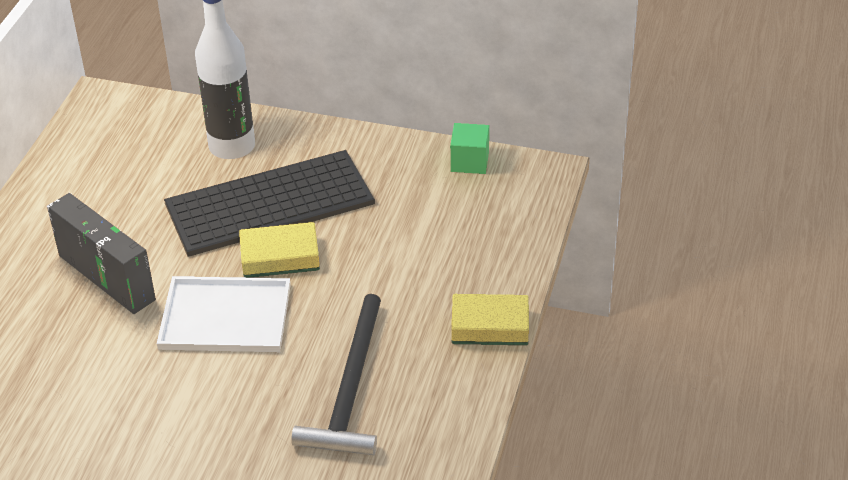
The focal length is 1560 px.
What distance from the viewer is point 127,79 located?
3.864m

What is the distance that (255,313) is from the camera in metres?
2.257

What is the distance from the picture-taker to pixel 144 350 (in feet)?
7.257

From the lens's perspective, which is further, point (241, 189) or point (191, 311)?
point (241, 189)

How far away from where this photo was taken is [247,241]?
2.324m

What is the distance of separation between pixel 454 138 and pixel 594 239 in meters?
0.733

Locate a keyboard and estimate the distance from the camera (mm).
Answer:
(268, 201), 2412 mm

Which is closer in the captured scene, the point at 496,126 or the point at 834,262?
the point at 496,126

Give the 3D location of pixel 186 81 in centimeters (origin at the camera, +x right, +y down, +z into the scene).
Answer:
(-47.3, -31.6, 311.6)

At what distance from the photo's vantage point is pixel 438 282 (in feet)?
7.547

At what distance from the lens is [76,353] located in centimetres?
221.0

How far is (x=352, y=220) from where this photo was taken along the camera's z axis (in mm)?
2402

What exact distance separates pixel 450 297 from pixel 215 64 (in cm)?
51.2

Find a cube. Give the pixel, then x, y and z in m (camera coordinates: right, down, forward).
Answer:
(469,148), at (0.071, -0.143, 2.442)

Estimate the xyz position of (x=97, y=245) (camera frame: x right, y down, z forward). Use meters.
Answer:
(-0.464, 0.008, 2.225)

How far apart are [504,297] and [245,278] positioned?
15.09 inches

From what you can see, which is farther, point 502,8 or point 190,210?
point 502,8

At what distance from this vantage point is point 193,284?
2302mm

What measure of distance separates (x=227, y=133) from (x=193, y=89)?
0.678 meters
